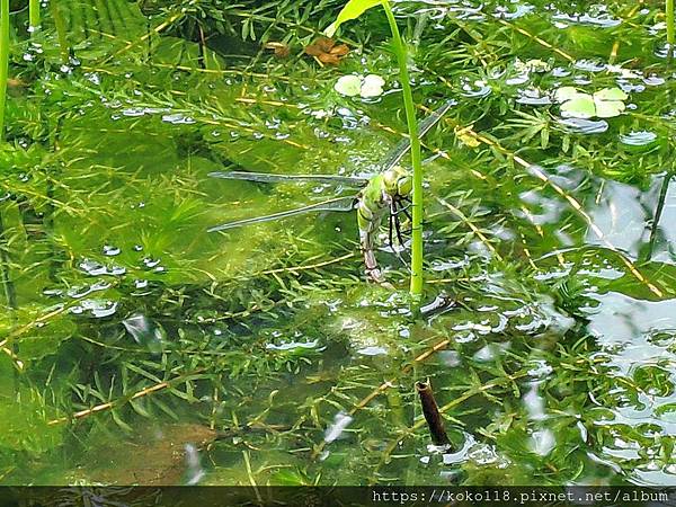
Question: The dark stick in water — depth (mm)?
Answer: about 383 mm

